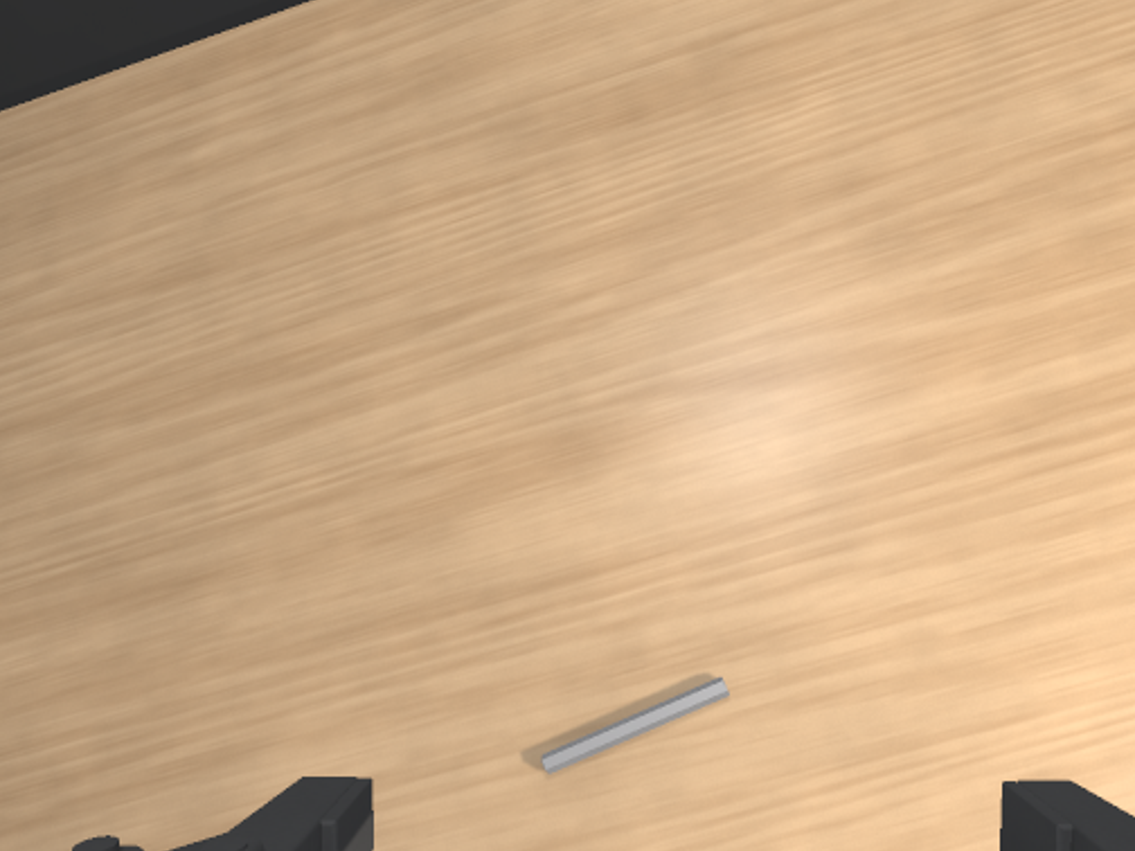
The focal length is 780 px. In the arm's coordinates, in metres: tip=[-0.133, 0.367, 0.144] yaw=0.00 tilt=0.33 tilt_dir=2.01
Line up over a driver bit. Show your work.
Driver bit: at (633, 726)
Where the gripper would land: (720, 755)
Gap right in the image ≈ -0.035 m
Gap up in the image ≈ 0.012 m
Image right, in the arm's axes = (cos(yaw), sin(yaw)) = (cos(0.00), sin(0.00)) = (1.000, 0.000)
Image up, in the arm's axes = (-sin(yaw), cos(yaw)) = (0.000, 1.000)
Move = gap right * image right + gap up * image up = -0.035 * (1.000, 0.000) + 0.012 * (0.000, 1.000) = (-0.035, 0.012) m
Target = tip + move = (-0.133, 0.367) + (-0.035, 0.012) = (-0.168, 0.379) m
Length of the move = sqrt((-0.035)^2 + 0.012^2) = 0.037 m
Lined up to begin with (within 0.02 m)? 0.037 >= 0.02, so no
